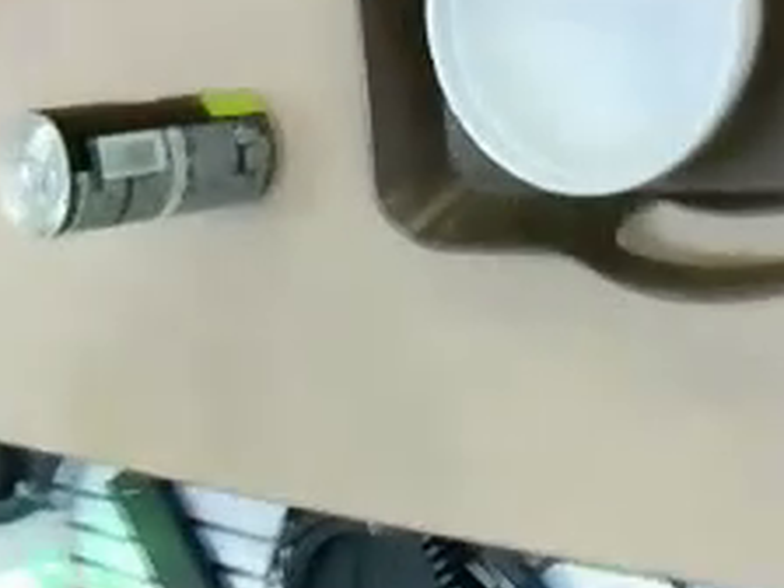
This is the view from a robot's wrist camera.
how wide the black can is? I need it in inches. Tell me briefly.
About 1.8 in across.

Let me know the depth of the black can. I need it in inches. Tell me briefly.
Somewhere near 18.9 in.

